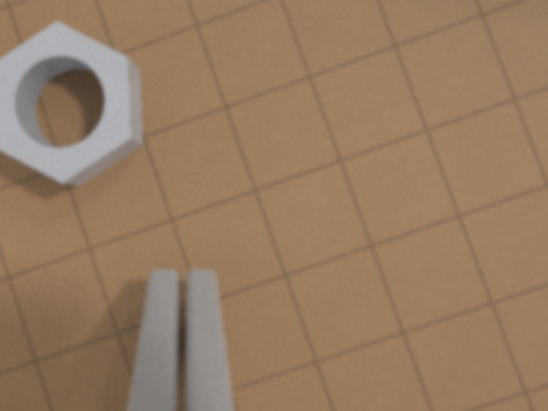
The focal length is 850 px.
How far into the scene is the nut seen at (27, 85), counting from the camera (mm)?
About 98 mm.

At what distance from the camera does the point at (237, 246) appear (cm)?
About 10.3 cm.

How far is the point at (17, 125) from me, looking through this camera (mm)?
About 95 mm.

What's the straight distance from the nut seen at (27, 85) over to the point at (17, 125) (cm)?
About 0.6 cm.

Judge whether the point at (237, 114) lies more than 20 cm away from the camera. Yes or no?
No.

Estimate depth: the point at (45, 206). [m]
About 0.103 m.

